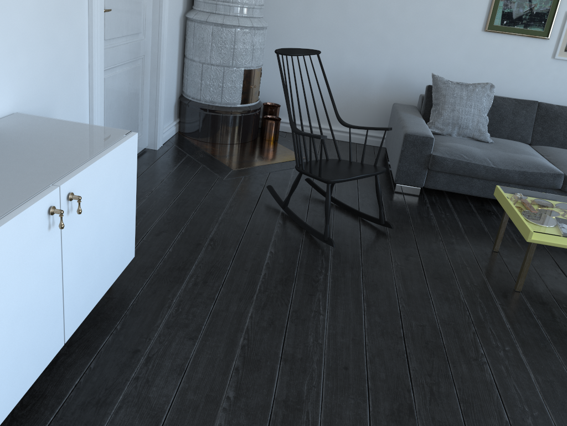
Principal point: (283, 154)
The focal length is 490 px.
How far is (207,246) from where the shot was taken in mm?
2682

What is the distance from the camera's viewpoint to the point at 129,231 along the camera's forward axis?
85.6 inches

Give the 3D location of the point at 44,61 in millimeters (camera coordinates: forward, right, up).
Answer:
(2281, -1120, 434)

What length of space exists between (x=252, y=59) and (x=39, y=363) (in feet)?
10.0

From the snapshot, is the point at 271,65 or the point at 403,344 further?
the point at 271,65

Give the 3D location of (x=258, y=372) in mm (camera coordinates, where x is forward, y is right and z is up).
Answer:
(1871, -95, -834)

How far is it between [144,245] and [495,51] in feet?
11.5

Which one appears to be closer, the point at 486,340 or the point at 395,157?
the point at 486,340

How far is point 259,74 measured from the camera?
4.36 m

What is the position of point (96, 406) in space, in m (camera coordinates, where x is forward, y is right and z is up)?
(1.64, -0.63, -0.85)

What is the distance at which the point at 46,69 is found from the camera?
7.58 ft

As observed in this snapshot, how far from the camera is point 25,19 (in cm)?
210

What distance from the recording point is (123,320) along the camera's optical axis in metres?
2.04

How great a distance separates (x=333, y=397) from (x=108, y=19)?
241cm

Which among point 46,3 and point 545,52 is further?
point 545,52

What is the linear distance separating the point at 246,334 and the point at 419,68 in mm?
3257

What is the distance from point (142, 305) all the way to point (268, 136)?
2575 millimetres

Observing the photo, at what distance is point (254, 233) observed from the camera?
288cm

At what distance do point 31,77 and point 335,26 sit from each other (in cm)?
294

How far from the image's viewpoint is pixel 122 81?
3282 mm

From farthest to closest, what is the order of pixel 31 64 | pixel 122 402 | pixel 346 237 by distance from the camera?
pixel 346 237 → pixel 31 64 → pixel 122 402

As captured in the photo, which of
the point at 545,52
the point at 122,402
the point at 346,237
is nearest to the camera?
the point at 122,402

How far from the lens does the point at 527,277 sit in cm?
279
